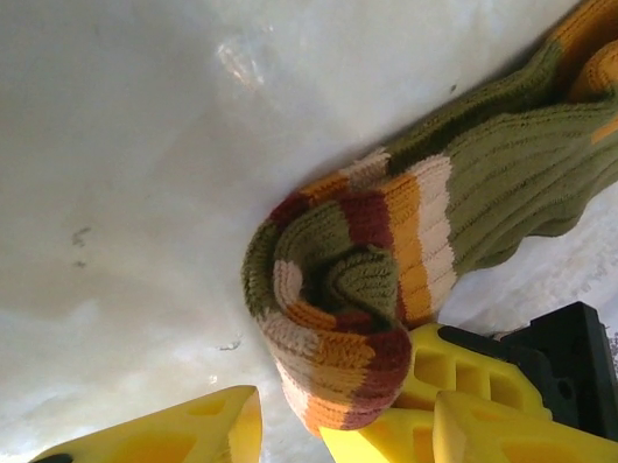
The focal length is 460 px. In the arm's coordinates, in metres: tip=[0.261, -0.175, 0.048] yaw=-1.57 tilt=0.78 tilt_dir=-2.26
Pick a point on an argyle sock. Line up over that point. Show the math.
Argyle sock: pixel (356, 260)
Going straight down, the gripper lands at: (258, 291)
Error right in the picture ≈ 0.020 m
Error up in the picture ≈ 0.011 m
Picture right, in the arm's axes = (cos(yaw), sin(yaw)) = (cos(-1.57), sin(-1.57)) = (0.001, -1.000)
Picture up, in the arm's axes = (-sin(yaw), cos(yaw)) = (1.000, 0.001)
Move = error right × picture right + error up × picture up = 0.020 × (0.001, -1.000) + 0.011 × (1.000, 0.001) = (0.011, -0.020) m
Target = tip + move = (0.261, -0.175) + (0.011, -0.020) = (0.272, -0.195) m
Length of the move = √(0.011² + (-0.020)²) = 0.023 m
Lined up before the move (within 0.02 m)? 0.023 ≥ 0.02, so no
